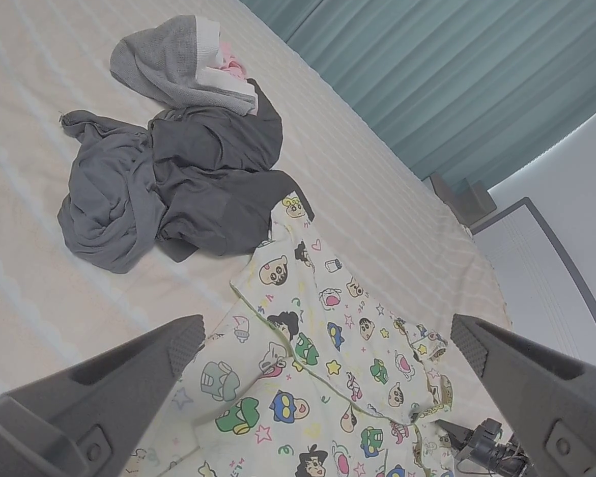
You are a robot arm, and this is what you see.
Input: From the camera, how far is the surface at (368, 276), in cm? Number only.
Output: 57.6
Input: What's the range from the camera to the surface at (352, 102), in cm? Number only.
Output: 144.7
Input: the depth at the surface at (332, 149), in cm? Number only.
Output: 78.0
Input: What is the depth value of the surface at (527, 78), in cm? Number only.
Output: 100.6
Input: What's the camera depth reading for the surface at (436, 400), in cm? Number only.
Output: 47.5
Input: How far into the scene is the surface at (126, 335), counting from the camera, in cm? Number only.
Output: 25.0
